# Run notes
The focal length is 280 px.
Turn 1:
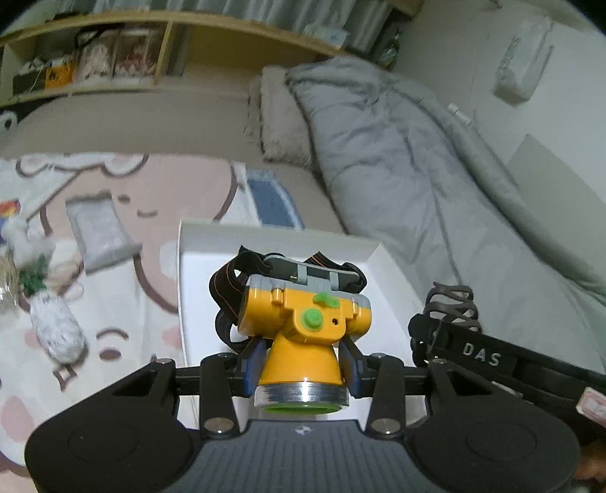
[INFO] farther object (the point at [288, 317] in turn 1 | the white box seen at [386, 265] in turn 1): the white box seen at [386, 265] in turn 1
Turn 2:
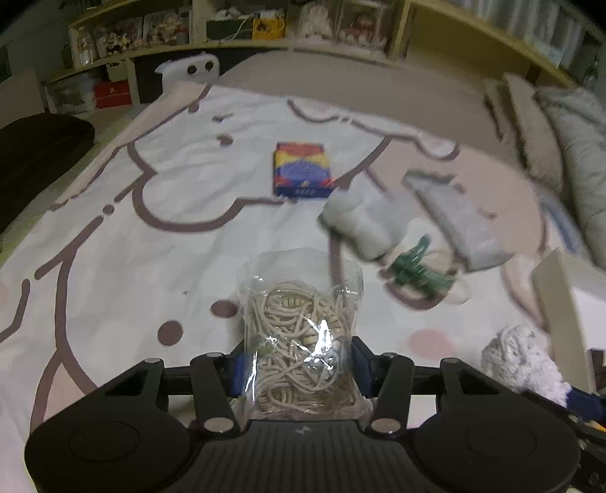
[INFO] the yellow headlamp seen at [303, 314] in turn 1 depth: 12.6 cm
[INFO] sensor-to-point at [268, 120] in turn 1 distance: 64.7 cm
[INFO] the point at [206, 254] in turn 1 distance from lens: 34.1 cm
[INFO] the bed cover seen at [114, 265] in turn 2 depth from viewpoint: 20.3 cm
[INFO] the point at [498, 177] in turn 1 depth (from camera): 53.5 cm
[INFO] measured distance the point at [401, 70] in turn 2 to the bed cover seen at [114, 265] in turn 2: 94.5 cm
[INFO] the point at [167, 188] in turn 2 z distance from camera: 26.1 cm
